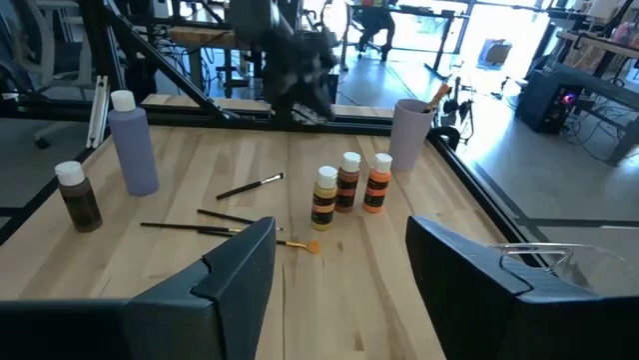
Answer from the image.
Need the small brown bottle at (x=76, y=190)'s length. Use a full sentence.
Answer:
The physical length of the small brown bottle at (x=76, y=190) comes to roughly 0.101m.
Is the purple cup at (x=411, y=121) small enough across to fit a 0.05m opening? Answer yes or no.
Answer:
no
Which thing is bigger actually, the purple cup at (x=411, y=121) or the tall purple bottle at (x=127, y=115)? Use a full sentence.
Answer:
Taking the purple cup at (x=411, y=121) and the tall purple bottle at (x=127, y=115) at their real sizes, the bigger is the tall purple bottle.
